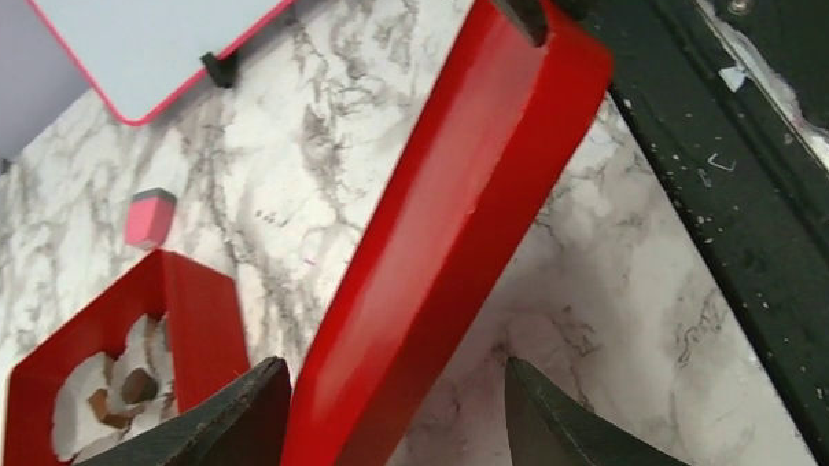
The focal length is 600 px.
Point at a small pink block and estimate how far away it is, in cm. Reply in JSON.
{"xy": [154, 202], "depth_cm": 53.9}
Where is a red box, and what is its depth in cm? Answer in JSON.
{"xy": [169, 285], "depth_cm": 40.9}
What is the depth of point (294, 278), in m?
0.438
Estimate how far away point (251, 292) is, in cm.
45.8
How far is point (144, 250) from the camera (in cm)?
56.2
